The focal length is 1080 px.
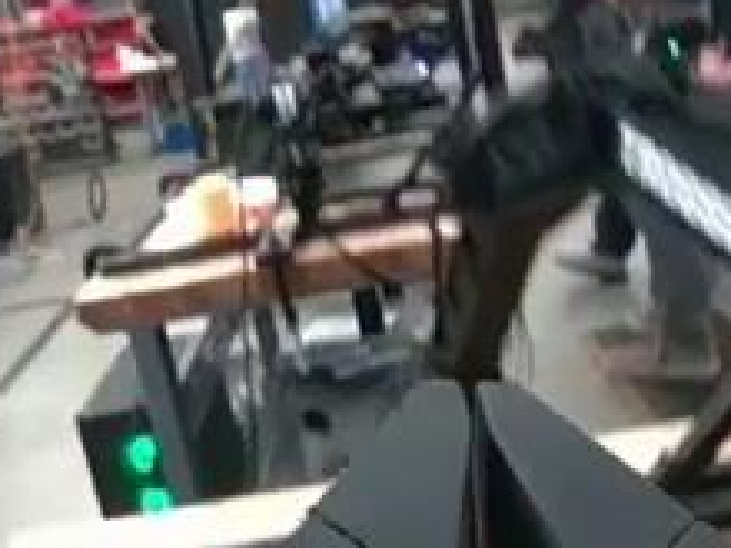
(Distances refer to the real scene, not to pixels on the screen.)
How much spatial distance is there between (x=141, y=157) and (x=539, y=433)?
6354 millimetres

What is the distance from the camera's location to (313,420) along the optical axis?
8.728ft

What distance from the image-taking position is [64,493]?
313.0 centimetres

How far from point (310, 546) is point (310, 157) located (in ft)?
6.371

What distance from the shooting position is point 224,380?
2.528 m

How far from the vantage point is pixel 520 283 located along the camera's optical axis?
62.1 centimetres

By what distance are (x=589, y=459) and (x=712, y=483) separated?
800 mm

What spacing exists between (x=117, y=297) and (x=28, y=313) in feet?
10.901

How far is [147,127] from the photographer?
611.9cm

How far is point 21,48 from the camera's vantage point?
18.512 feet

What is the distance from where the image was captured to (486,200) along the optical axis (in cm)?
54.6

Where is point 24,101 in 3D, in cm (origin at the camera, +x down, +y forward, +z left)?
(-92.7, 577.2, 182.2)

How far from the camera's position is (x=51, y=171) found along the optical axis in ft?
19.830

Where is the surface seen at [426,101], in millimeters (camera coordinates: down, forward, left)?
(-407, 2527, -146)

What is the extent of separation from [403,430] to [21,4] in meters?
5.893

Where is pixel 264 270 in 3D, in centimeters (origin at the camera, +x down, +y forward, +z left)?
(-0.6, 183.3, 17.1)

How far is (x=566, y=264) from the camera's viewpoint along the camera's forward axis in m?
3.763
